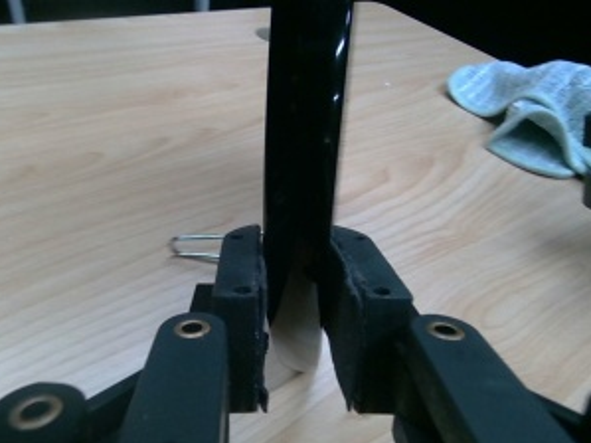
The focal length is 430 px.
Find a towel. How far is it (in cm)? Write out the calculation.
Pixel: (542, 95)
Endpoints: (559, 62), (559, 177)
Size in pixels = 177 − 62 = 115 px
Real size ≈ 9.6 cm
Distance from the camera = focal length × real size / size in pixels = 430 × 9.6 / 115 = 35.9 cm
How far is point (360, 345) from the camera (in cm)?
7.7
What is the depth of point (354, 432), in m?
0.18
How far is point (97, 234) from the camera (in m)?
0.24
